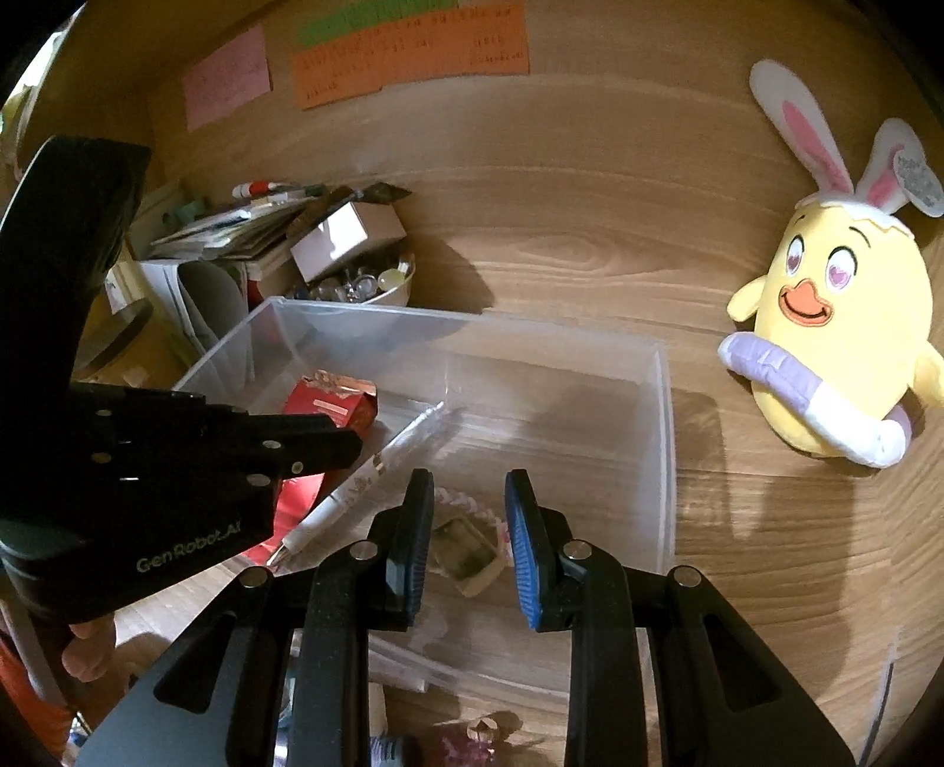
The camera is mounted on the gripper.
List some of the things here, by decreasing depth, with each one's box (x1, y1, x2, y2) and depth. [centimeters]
- white bowl: [360, 254, 415, 307]; 27.7 cm
- white small box: [291, 202, 406, 283]; 24.1 cm
- clear plastic bin: [178, 299, 675, 708]; 20.5 cm
- white pen: [266, 402, 445, 568]; 20.3 cm

